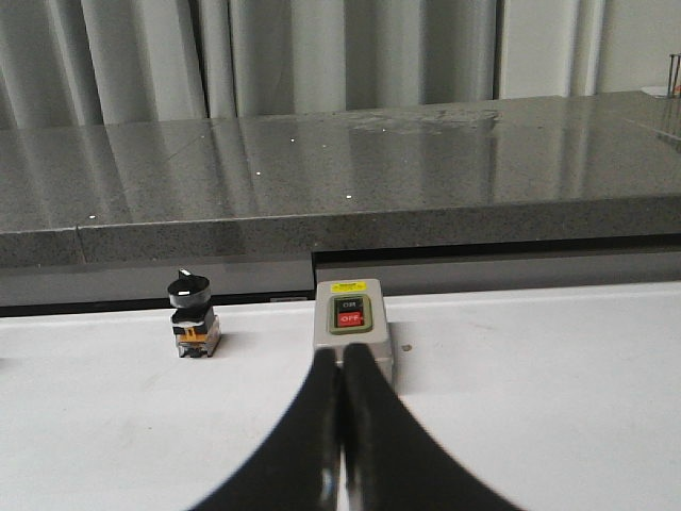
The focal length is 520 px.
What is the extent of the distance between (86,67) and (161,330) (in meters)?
0.806

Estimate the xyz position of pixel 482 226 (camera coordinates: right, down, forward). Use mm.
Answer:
(140, -16, 505)

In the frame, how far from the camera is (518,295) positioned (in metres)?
0.528

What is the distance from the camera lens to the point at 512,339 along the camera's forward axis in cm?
45.9

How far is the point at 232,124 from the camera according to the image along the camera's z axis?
1011 millimetres

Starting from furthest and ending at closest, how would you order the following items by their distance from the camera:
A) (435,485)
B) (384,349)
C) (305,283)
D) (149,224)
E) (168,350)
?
(305,283), (149,224), (168,350), (384,349), (435,485)

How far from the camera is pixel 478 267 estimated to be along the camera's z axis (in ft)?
1.750

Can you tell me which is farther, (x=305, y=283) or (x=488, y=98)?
(x=488, y=98)

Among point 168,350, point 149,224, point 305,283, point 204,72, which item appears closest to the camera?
point 168,350

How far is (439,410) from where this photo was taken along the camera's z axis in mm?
384

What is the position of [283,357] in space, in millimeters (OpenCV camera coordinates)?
(-46, 99, 456)

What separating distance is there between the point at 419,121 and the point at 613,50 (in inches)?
16.84

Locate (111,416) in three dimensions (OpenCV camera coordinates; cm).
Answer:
(-17.0, 13.1, 39.9)

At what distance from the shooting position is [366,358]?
105 mm

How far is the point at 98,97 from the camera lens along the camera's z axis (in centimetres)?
111.5

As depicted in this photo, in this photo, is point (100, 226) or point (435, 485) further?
point (100, 226)

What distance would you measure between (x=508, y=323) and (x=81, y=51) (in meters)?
1.005

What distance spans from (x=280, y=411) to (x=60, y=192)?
423 mm

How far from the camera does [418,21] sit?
1.043 meters

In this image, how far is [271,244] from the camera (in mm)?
517

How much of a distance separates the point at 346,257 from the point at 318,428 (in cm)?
46.1

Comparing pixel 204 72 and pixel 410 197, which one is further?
pixel 204 72

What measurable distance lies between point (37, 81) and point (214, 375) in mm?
965
